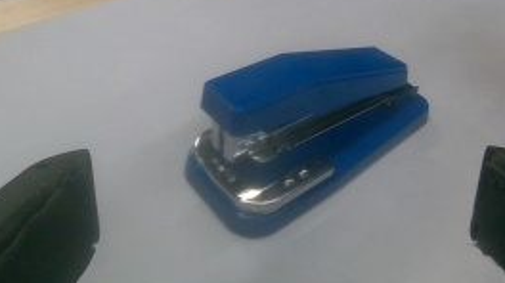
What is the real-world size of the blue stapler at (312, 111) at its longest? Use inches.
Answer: 4.5 inches.
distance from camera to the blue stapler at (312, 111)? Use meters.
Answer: 0.176 meters.
